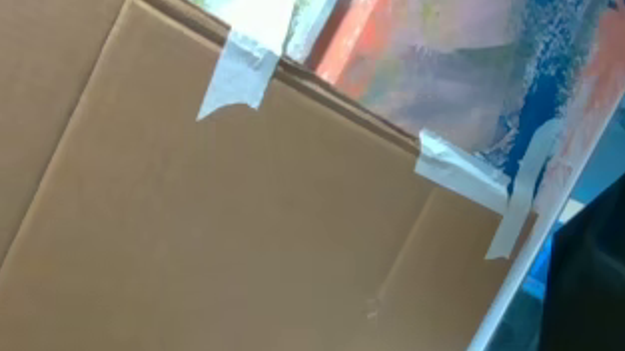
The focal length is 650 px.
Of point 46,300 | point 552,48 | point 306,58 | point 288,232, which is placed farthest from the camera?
point 552,48

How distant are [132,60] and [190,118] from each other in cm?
6.3

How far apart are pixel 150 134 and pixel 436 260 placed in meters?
0.385

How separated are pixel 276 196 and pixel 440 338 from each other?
1.138 feet

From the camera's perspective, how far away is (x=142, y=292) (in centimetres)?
54.4

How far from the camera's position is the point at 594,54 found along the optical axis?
0.792 metres

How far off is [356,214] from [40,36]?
1.077 ft

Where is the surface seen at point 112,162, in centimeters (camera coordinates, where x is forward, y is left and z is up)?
(49.5, 14.5, 0.8)

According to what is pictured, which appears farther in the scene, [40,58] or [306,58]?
[306,58]

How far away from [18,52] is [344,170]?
29.5cm

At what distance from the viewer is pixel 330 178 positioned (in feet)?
2.028

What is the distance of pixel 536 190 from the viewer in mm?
820

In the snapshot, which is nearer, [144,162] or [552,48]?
[144,162]

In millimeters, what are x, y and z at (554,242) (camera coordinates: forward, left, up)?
(845, -327, -90)

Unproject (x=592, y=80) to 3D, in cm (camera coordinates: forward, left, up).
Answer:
(80.9, -35.8, 12.2)

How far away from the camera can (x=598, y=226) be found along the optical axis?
0.808 metres

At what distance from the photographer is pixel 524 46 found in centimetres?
71.7

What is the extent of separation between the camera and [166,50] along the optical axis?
19.38 inches

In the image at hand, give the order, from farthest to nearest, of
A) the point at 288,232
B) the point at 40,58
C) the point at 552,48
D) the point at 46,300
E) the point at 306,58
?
1. the point at 552,48
2. the point at 288,232
3. the point at 306,58
4. the point at 46,300
5. the point at 40,58

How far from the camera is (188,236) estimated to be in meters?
0.551

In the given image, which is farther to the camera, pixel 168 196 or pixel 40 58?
pixel 168 196

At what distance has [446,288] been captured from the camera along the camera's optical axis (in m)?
0.779

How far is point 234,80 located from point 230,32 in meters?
0.037
